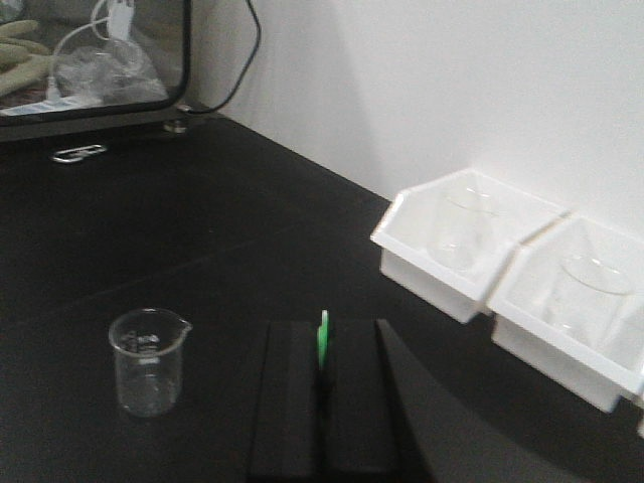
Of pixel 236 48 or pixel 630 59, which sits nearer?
pixel 630 59

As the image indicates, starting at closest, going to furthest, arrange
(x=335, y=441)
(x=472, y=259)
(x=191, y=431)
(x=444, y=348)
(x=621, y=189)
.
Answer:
1. (x=335, y=441)
2. (x=191, y=431)
3. (x=444, y=348)
4. (x=621, y=189)
5. (x=472, y=259)

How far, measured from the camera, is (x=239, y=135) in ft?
3.520

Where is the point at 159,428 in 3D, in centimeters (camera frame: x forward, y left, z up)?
(41.3, 13.3, -16.7)

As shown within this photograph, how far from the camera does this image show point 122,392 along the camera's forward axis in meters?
0.408

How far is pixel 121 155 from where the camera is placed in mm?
881

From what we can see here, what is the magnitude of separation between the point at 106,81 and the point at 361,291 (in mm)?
604

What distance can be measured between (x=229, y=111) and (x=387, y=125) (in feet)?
1.432

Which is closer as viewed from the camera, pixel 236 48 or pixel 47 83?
pixel 47 83

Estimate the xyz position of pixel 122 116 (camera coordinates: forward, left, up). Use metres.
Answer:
(0.902, 0.359, 0.199)

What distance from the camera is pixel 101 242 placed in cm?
63.3

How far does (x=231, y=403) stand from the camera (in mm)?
89

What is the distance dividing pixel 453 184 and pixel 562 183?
5.71 inches

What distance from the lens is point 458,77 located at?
0.754 m

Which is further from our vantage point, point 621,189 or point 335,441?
point 621,189

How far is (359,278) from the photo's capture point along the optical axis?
2.162 ft

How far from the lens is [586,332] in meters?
0.528

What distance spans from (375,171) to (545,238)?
1.205 feet

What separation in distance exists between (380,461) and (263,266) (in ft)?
1.875

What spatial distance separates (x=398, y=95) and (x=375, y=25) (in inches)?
4.77

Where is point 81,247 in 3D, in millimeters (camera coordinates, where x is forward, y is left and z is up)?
(615, 295, -25)

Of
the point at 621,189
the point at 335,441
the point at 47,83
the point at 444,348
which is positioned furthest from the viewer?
the point at 47,83

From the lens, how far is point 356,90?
885mm
